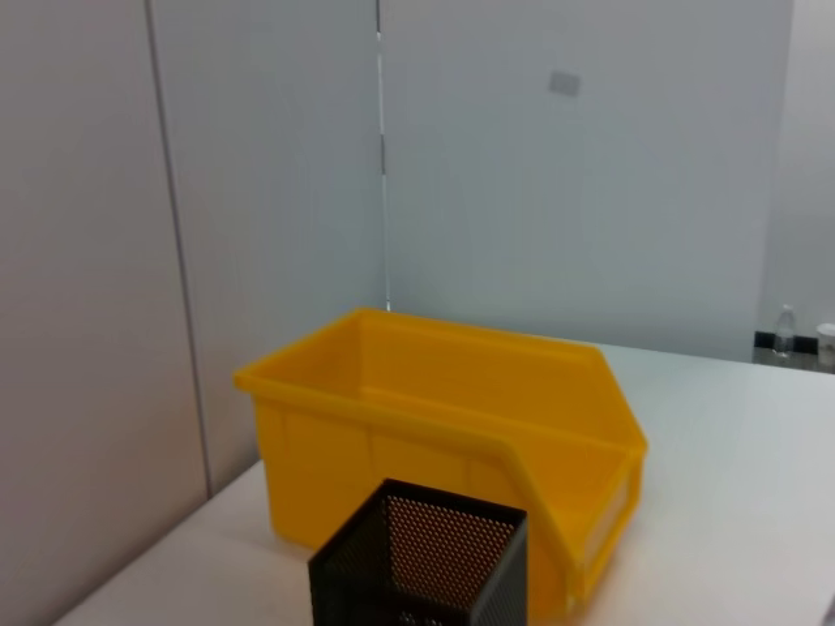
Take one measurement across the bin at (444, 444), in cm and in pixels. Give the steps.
True size ≈ 25.6 cm
Edge pixels: (235, 376), (634, 509)
Apparent size = √((634 − 235)² + (509 − 376)²) = 421 px
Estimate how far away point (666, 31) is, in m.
0.763
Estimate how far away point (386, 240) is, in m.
0.928
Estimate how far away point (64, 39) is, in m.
0.413
